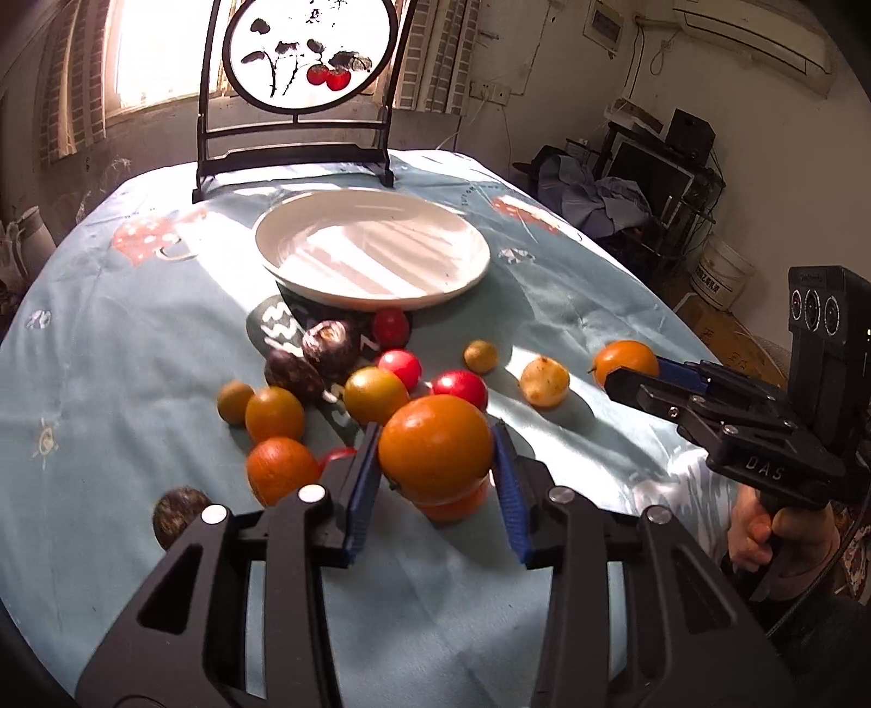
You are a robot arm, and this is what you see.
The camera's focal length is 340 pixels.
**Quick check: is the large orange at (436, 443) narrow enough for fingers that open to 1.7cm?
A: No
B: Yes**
A

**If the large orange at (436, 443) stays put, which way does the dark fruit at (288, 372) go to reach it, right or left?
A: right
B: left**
A

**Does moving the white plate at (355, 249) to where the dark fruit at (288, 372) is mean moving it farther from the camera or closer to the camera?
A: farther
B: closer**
B

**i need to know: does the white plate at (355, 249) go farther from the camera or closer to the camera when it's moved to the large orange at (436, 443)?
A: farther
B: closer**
B

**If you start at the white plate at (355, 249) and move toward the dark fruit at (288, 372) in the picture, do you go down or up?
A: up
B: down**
B

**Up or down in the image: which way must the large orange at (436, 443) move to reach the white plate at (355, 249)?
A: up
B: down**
A

